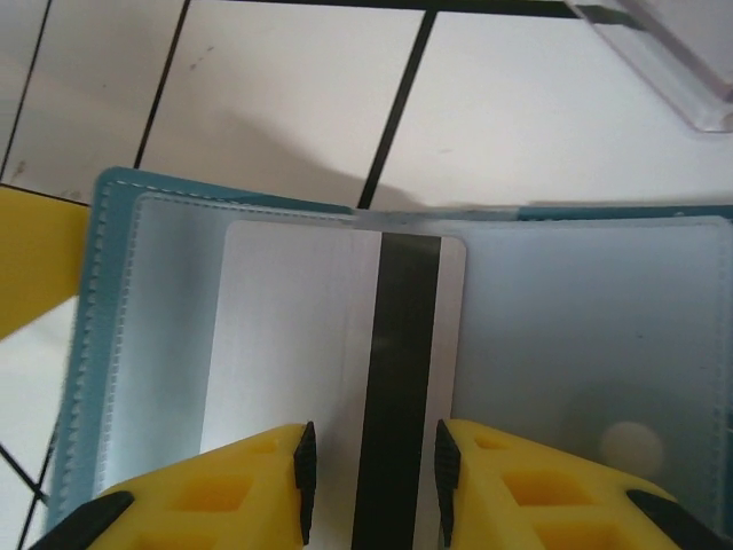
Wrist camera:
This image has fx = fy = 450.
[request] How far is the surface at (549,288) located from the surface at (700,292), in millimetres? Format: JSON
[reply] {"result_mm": 26}
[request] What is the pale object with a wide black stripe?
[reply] It is a card with what looks like a magnetic stripe.
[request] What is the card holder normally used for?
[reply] It is used for storing and carrying cards.
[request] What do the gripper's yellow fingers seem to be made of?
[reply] Hard plastic
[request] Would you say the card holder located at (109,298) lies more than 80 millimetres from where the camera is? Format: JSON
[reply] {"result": true}
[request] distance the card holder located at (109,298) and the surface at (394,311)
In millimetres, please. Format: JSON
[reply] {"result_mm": 64}
